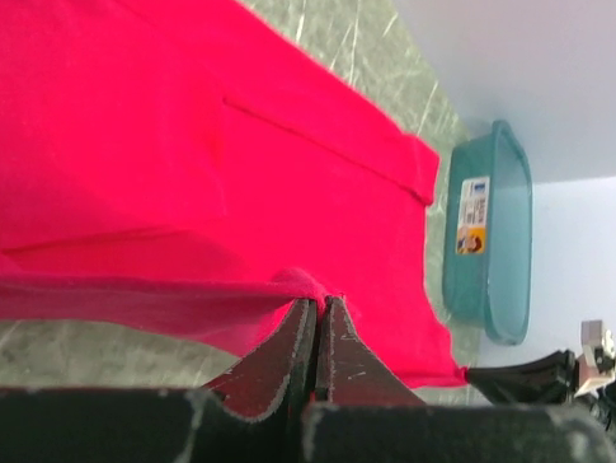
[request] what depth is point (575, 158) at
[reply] Approximately 903 millimeters
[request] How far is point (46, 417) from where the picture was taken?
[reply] Approximately 34 millimeters
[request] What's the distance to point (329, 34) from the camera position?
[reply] Approximately 564 millimeters
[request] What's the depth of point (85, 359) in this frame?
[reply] Approximately 322 millimeters
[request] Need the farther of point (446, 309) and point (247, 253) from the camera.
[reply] Point (446, 309)
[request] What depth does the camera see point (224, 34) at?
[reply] Approximately 426 millimeters
